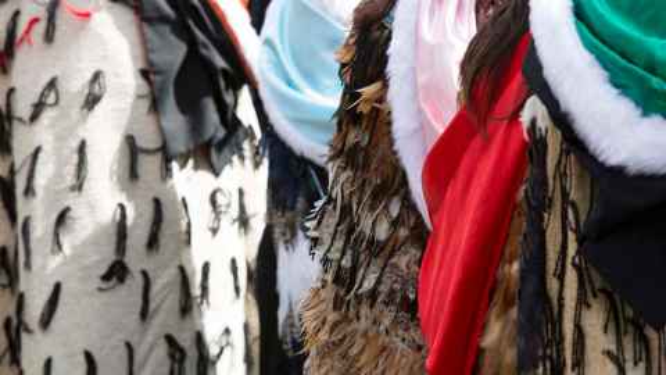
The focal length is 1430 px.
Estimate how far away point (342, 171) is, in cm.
181.4
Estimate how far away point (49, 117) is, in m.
2.166
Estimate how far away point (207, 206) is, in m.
2.255
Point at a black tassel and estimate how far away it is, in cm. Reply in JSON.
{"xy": [120, 253], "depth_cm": 217.3}
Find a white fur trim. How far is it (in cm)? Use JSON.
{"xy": [289, 129], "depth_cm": 215.1}
